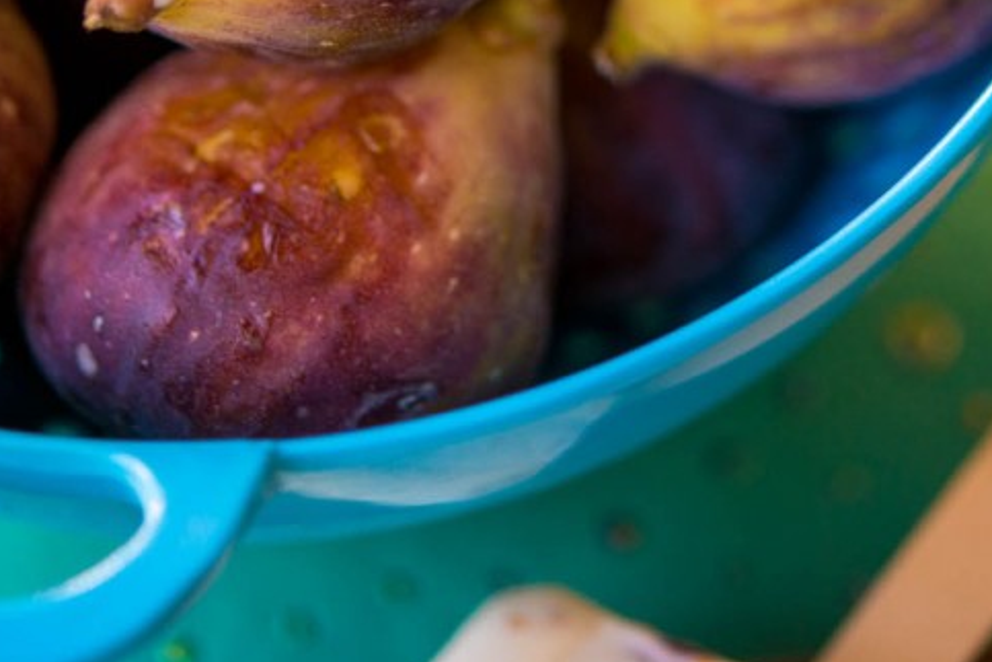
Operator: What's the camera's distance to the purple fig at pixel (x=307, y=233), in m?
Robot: 0.284 m
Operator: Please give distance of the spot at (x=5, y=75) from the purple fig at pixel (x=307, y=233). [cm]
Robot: 3.5 cm
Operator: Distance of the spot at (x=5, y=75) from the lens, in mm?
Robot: 296 mm
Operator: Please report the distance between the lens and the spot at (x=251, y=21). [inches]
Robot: 11.0 in
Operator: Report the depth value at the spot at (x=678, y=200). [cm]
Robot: 32.0 cm
